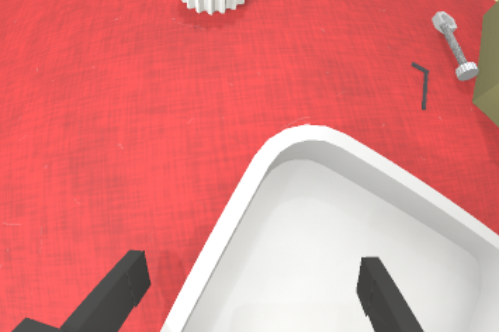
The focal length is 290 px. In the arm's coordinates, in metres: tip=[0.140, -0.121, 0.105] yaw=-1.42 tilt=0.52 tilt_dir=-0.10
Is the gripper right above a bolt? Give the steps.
Bolt: at (464, 68)
Going straight down, the gripper lands at: (247, 271)
Gap right in the image ~ 0.151 m
Gap up in the image ~ 0.138 m
Image right, in the arm's axes = (cos(yaw), sin(yaw)) = (cos(-1.42), sin(-1.42)) = (0.150, -0.989)
Image up, in the arm's axes = (-sin(yaw), cos(yaw)) = (0.989, 0.150)
Move = gap right * image right + gap up * image up = 0.151 * (0.150, -0.989) + 0.138 * (0.989, 0.150) = (0.159, -0.129) m
Goal = tip + move = (0.140, -0.121) + (0.159, -0.129) = (0.299, -0.250) m
Distance to move = sqrt(0.159**2 + (-0.129)**2) = 0.205 m
Lined up (within 0.02 m)? 0.205 >= 0.02, so no
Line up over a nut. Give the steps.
Nut: at (439, 21)
Going straight down, the gripper lands at: (247, 271)
Gap right in the image ~ 0.147 m
Gap up in the image ~ 0.191 m
Image right, in the arm's axes = (cos(yaw), sin(yaw)) = (cos(-1.42), sin(-1.42)) = (0.150, -0.989)
Image up, in the arm's axes = (-sin(yaw), cos(yaw)) = (0.989, 0.150)
Move = gap right * image right + gap up * image up = 0.147 * (0.150, -0.989) + 0.191 * (0.989, 0.150) = (0.211, -0.117) m
Goal = tip + move = (0.140, -0.121) + (0.211, -0.117) = (0.351, -0.238) m
Distance to move = sqrt(0.211**2 + (-0.117)**2) = 0.241 m
Lined up before the move (within 0.02 m)? 0.241 >= 0.02, so no
